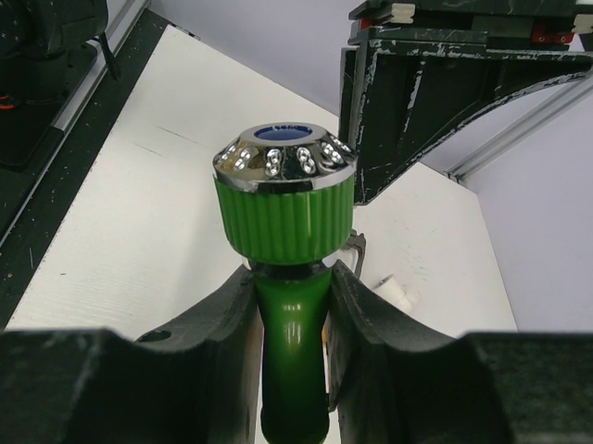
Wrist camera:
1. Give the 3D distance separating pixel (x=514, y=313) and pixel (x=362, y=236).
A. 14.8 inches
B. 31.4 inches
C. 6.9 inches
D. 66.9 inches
A. 14.8 inches
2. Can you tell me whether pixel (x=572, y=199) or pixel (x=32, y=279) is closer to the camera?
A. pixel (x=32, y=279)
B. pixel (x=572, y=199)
A. pixel (x=32, y=279)
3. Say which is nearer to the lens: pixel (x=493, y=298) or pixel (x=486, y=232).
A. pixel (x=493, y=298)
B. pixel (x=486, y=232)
A. pixel (x=493, y=298)
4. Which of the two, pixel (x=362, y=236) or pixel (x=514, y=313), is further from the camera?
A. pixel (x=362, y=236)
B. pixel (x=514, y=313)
B. pixel (x=514, y=313)
